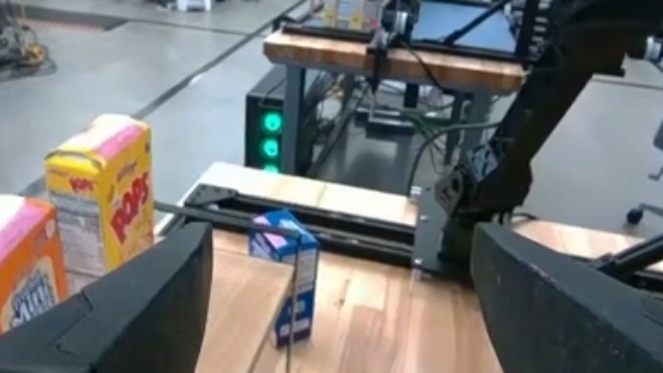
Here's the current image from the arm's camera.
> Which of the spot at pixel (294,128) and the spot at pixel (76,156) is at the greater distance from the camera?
spot at pixel (294,128)
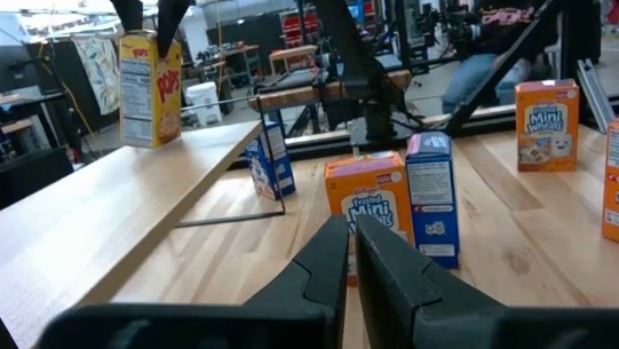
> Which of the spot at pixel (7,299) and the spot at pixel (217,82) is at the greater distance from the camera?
spot at pixel (217,82)
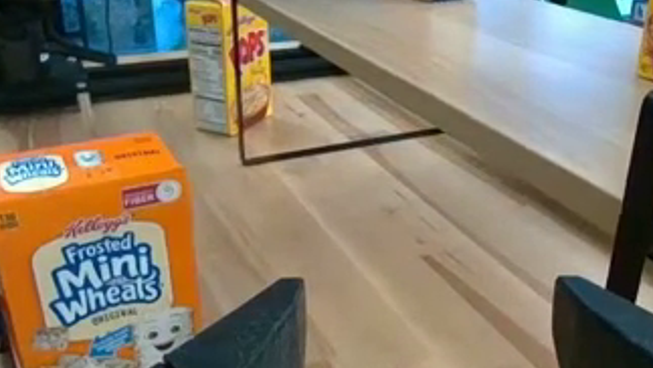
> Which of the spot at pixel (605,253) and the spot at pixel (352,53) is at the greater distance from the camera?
spot at pixel (605,253)
